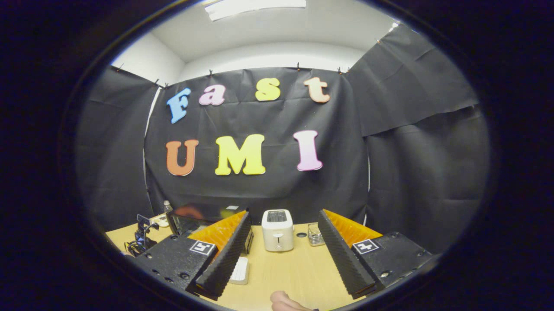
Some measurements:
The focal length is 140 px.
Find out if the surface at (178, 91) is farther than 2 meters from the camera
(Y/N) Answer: N
